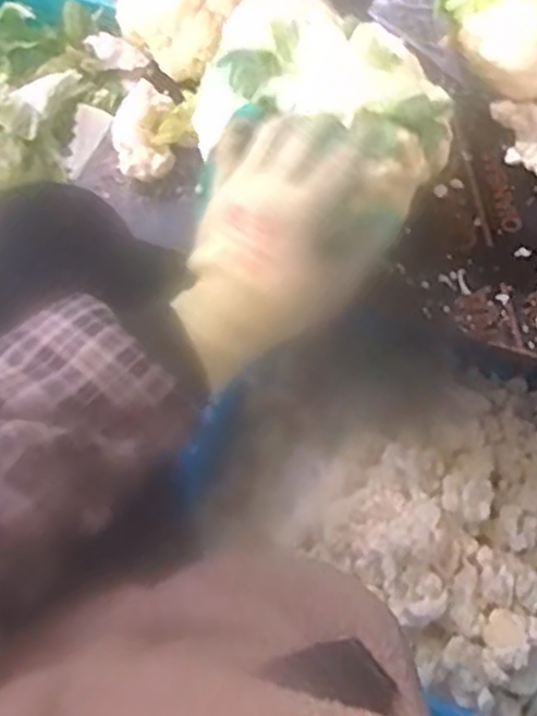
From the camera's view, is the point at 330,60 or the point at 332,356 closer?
the point at 330,60

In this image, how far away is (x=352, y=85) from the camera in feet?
1.790

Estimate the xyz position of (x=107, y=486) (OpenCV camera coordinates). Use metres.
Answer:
(-0.079, 0.063, 0.422)

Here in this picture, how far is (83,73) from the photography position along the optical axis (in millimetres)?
920

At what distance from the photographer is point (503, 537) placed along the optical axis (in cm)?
71.4

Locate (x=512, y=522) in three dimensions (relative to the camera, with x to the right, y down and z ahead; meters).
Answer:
(0.215, 0.144, 0.715)

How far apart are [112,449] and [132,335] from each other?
0.060 meters

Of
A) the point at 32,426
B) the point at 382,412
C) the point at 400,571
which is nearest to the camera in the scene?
the point at 32,426

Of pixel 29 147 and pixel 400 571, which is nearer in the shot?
pixel 400 571

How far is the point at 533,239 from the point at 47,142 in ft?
1.799

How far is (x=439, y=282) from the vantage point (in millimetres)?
619

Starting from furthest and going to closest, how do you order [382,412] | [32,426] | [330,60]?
[382,412], [330,60], [32,426]

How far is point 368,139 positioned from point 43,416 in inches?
9.69

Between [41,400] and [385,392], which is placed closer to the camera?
[41,400]

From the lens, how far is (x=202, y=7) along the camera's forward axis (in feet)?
2.175

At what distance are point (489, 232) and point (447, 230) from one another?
3.5 centimetres

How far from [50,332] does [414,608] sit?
0.396 meters

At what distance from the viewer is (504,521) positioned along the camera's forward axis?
2.350 ft

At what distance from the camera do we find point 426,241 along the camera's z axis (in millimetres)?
632

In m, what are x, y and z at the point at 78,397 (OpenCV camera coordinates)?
(-0.094, 0.018, 0.418)

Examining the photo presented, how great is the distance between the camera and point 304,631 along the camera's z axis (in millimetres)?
419

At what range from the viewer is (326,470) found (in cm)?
80.1

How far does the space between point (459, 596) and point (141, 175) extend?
1.439 feet
